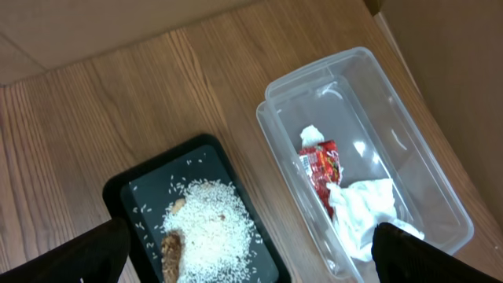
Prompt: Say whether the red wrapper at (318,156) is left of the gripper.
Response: No

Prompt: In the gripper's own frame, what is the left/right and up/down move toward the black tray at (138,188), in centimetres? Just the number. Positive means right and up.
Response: (-18, -17)

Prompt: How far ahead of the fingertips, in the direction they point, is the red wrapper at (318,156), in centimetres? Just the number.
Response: 29

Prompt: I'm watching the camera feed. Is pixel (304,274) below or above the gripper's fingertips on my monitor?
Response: Below

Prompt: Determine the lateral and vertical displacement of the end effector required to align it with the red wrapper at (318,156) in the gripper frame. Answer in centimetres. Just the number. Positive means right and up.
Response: (11, -13)

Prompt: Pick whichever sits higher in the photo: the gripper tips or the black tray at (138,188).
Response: The black tray at (138,188)

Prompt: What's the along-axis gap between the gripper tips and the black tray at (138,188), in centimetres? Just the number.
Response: 26

